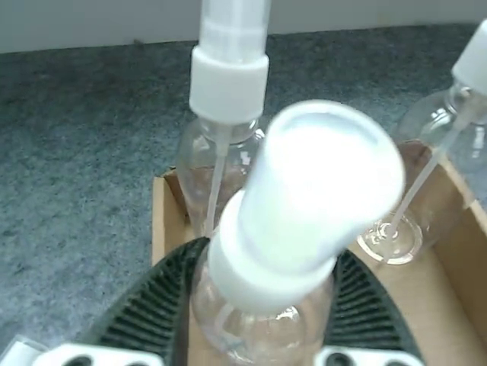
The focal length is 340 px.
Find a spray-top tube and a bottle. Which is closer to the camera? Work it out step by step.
Spray-top tube: at (233, 24), depth ≈ 8.9 cm
Bottle: at (438, 136), depth ≈ 13.1 cm
Depths: 8.9 < 13.1
Closer to the camera: spray-top tube
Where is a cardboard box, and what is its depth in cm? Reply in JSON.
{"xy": [438, 291], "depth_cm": 18.3}
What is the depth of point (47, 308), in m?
0.177
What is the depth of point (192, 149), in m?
0.119
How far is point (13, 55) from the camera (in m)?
0.303
